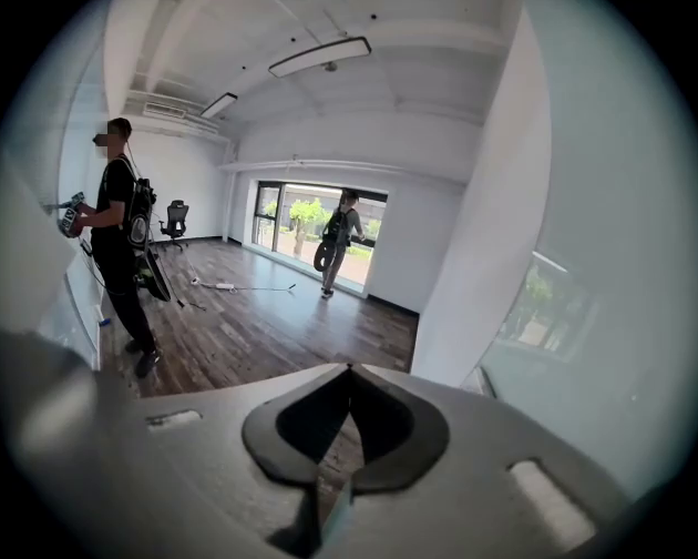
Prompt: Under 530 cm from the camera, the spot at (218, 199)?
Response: yes

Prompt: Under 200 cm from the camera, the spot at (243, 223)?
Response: no

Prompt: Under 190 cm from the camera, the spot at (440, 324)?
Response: yes

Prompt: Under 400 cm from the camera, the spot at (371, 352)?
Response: yes

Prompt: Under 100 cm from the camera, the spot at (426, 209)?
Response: no

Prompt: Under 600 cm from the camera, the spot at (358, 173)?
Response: yes

